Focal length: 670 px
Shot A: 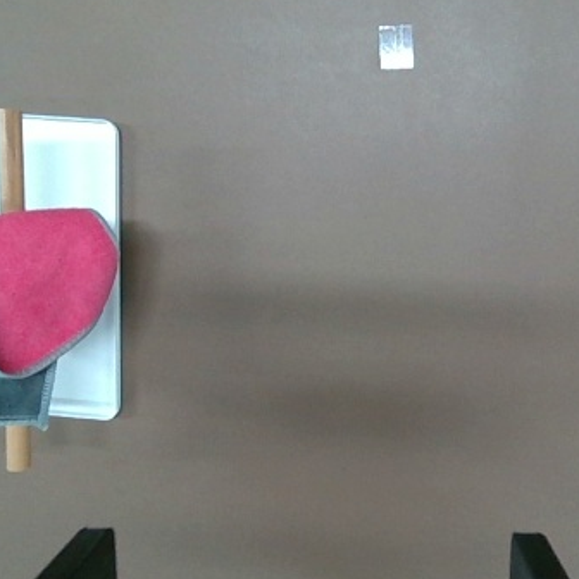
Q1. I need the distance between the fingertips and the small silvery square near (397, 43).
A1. approx. 411 millimetres

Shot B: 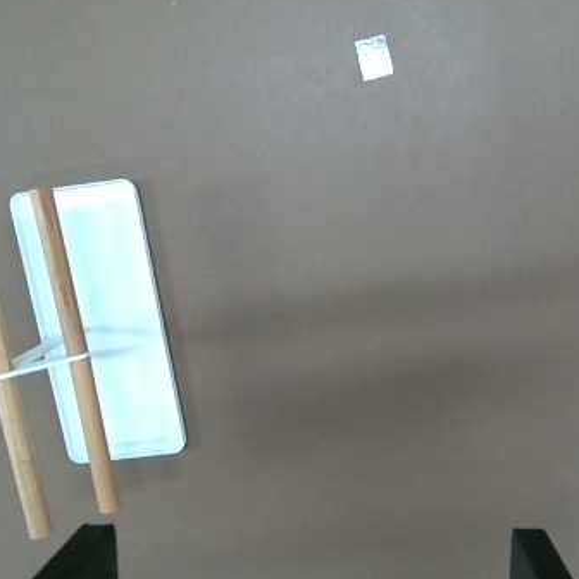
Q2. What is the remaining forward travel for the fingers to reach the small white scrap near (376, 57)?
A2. approx. 385 millimetres

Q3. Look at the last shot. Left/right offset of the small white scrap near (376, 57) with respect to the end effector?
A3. right 24 millimetres

